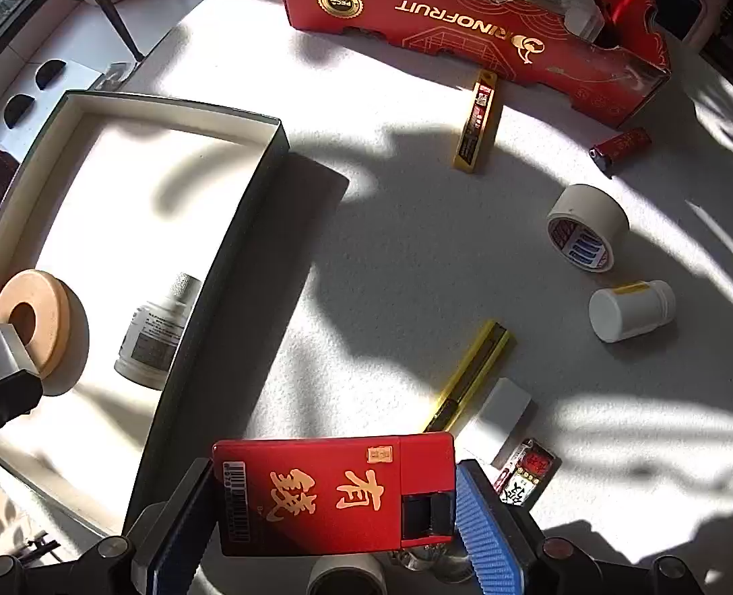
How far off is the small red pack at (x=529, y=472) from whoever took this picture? about 22.8 cm
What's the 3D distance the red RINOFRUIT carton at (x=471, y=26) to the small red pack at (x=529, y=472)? about 30.7 cm
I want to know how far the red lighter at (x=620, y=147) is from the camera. about 27.7 cm
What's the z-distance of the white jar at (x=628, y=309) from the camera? about 22.5 cm
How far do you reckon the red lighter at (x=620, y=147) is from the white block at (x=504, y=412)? about 23.4 cm
